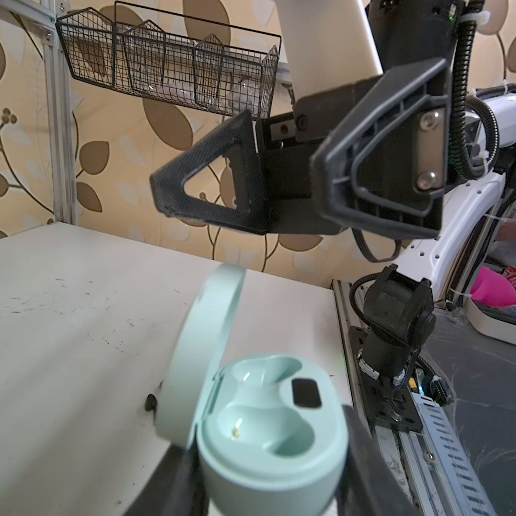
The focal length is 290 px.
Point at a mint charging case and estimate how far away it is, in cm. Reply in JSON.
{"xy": [258, 413], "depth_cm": 7.6}
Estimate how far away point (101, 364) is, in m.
0.358
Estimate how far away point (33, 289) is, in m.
0.461
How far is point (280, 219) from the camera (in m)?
0.179
